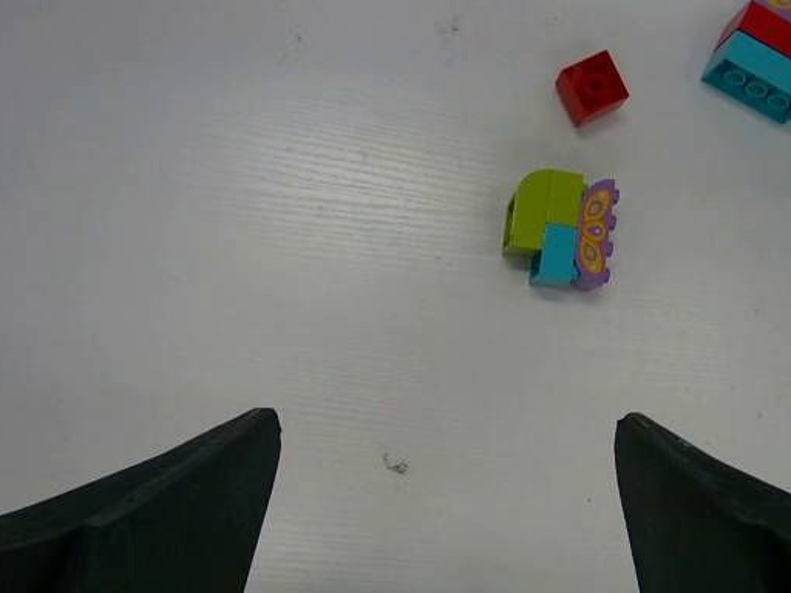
If this photo were flipped vertically, which side would the small red plastic lego brick seen at column 592, row 90 be on, left or right?
Right
Sorting the small red plastic lego brick seen at column 592, row 90 and the purple lego seen at column 597, row 223 by pixel row counted from the top, smallest first, which ends up first in the list: the purple lego seen at column 597, row 223 or the small red plastic lego brick seen at column 592, row 90?
The small red plastic lego brick
